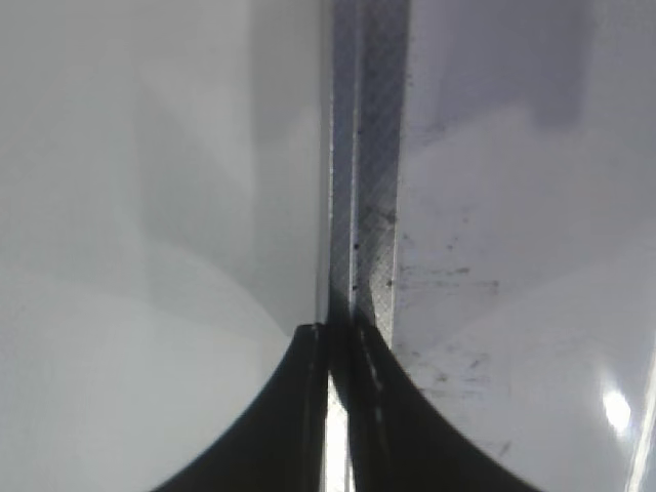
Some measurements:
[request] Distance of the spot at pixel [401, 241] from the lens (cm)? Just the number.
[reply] 11.9
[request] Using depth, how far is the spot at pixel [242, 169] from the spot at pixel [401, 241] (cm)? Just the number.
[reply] 4.1
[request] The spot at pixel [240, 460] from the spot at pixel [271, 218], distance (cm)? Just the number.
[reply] 6.3
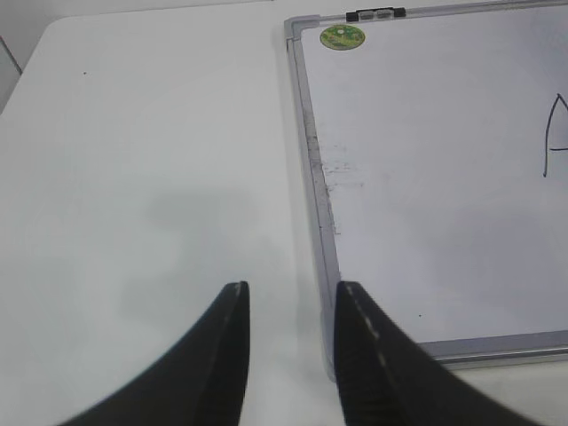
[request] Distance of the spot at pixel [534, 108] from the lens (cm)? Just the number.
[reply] 45.5
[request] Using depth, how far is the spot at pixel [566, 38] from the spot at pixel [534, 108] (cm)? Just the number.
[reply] 13.8
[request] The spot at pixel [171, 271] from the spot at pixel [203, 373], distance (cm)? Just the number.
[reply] 29.3
